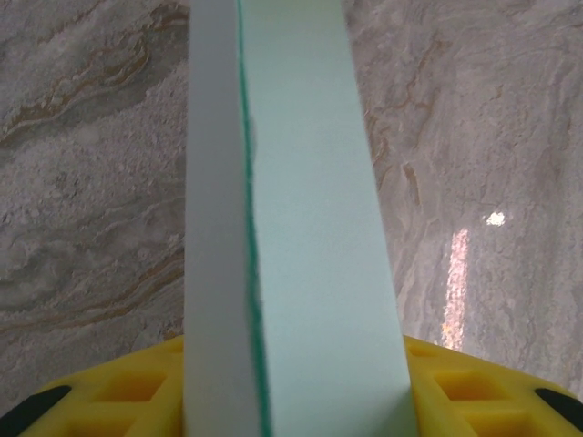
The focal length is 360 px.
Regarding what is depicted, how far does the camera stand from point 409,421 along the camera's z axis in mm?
62

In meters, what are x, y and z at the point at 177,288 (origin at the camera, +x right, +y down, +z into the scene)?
(-0.056, 0.033, 0.170)

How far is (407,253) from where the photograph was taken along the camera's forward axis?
0.606ft

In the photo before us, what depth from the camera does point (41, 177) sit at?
0.180 m

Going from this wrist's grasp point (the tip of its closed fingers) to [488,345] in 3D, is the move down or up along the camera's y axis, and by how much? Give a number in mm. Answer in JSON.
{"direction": "down", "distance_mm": 27}

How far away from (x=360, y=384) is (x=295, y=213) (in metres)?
0.032

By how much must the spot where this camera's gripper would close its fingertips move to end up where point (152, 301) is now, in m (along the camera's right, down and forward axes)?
(-0.068, 0.004, 0.074)

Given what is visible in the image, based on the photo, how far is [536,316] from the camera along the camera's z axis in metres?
0.180

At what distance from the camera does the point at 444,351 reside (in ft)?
0.254

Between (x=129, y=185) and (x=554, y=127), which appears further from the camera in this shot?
(x=554, y=127)

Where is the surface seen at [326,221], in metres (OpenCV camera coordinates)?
(0.006, 0.001, 0.070)

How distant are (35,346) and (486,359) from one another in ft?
0.685

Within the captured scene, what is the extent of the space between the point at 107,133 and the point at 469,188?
0.661 feet

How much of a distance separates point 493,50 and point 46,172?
10.90 inches

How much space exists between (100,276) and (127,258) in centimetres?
1.4

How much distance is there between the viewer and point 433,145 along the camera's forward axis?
206mm

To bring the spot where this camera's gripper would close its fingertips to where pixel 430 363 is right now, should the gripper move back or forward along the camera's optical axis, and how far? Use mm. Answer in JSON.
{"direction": "back", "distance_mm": 21}

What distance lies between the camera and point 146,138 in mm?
192

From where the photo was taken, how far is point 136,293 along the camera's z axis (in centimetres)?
16.7

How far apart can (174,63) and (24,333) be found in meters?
0.159

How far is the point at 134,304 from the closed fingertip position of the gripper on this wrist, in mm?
106

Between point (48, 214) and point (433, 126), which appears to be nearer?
point (48, 214)

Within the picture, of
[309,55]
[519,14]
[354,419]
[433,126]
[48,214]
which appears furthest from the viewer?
[519,14]

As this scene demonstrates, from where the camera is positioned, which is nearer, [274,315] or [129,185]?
[274,315]

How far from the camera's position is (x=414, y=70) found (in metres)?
0.222

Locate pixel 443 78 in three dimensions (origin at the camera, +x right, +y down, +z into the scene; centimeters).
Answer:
(9.2, -8.8, 22.2)

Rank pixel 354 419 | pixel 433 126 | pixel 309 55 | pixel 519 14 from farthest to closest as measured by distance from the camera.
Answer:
pixel 519 14 → pixel 433 126 → pixel 309 55 → pixel 354 419
